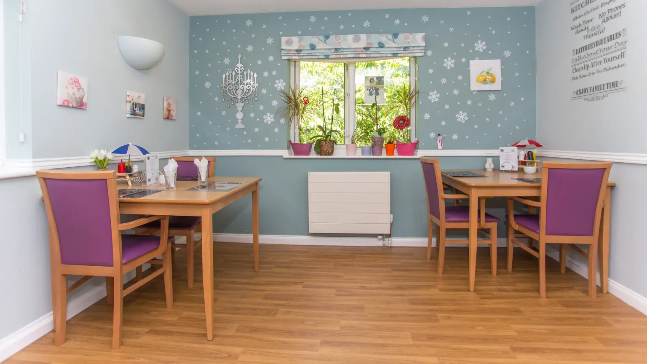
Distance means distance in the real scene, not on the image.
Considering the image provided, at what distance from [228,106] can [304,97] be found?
0.76m

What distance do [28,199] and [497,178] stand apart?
2966 mm

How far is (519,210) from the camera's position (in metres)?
3.83

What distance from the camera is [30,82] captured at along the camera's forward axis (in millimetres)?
2068

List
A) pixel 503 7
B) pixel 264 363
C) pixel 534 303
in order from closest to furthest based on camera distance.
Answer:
1. pixel 264 363
2. pixel 534 303
3. pixel 503 7

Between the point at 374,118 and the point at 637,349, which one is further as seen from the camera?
the point at 374,118

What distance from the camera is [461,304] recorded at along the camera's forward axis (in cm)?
247

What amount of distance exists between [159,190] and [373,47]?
96.2 inches

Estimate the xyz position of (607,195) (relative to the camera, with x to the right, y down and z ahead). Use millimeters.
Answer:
(1872, 90, 2615)

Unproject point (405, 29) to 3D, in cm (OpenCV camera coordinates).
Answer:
(78, -146, 379)

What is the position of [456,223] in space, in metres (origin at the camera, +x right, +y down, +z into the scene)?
(1.00, 0.31, 2.97)

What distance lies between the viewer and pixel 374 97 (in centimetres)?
401

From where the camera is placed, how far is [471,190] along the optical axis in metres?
2.71

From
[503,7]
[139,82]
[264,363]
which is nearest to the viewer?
[264,363]

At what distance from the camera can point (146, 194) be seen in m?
2.19

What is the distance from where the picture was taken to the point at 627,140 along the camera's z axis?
2.53 meters

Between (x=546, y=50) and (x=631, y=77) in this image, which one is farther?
(x=546, y=50)

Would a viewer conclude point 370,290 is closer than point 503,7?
Yes

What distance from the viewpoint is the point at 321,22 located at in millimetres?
3854

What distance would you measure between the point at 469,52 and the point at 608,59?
125cm

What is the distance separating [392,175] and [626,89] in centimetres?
191

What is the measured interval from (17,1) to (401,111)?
307cm

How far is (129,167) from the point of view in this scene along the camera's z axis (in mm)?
2604
